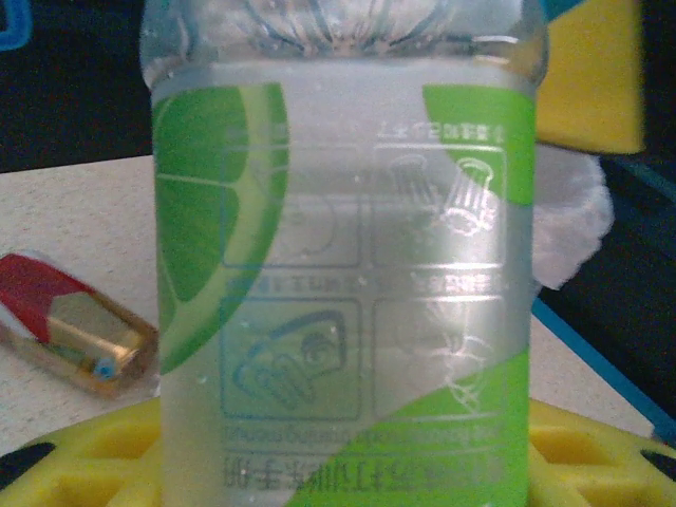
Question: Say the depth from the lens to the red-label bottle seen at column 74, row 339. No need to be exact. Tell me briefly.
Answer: Close to 311 mm.

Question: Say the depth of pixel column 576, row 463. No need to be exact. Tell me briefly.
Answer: Close to 66 mm.

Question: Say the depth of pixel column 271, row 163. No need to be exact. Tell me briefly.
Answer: Close to 49 mm.

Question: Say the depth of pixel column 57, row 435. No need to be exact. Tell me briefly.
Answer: Close to 66 mm.

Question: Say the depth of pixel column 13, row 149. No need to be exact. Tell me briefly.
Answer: Close to 462 mm.

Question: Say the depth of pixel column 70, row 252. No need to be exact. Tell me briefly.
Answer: Close to 429 mm.

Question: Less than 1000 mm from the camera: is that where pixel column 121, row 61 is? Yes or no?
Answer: yes

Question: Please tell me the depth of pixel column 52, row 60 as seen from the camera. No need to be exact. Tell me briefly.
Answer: Looks like 429 mm.

